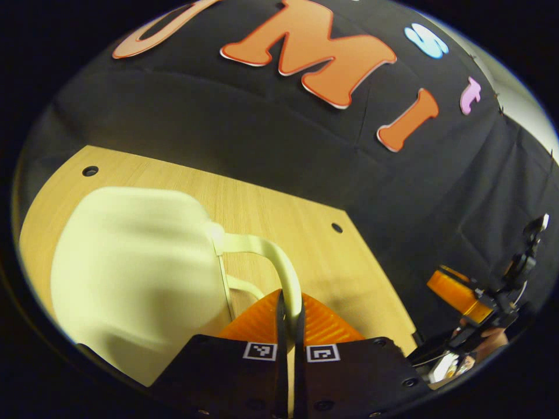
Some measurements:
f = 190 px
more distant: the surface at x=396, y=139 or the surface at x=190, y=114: The surface at x=396, y=139.
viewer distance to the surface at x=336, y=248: 624 mm.
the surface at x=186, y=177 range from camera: 541 mm.
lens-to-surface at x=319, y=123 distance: 500 mm.
